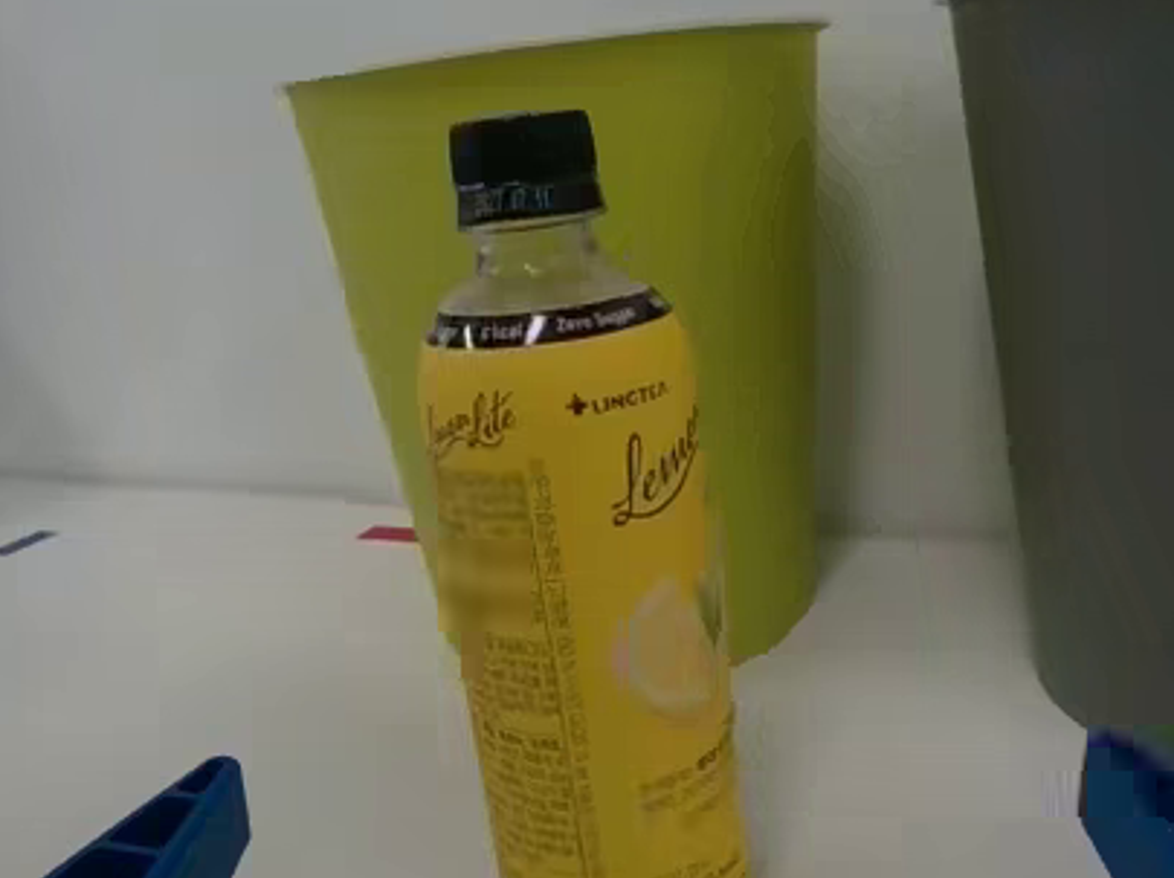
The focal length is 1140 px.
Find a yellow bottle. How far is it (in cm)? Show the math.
Location: (581, 583)
Endpoints: (442, 579), (715, 544)
Span in pixels = √((715 − 442)² + (579 − 544)²) = 275 px
Real span ≈ 6.0 cm
Distance from the camera = focal length × real span ÷ span in pixels = 1140 × 6.0 ÷ 275 = 24.9 cm
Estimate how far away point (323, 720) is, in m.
0.43
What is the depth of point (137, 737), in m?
0.43
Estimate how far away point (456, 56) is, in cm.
33.5
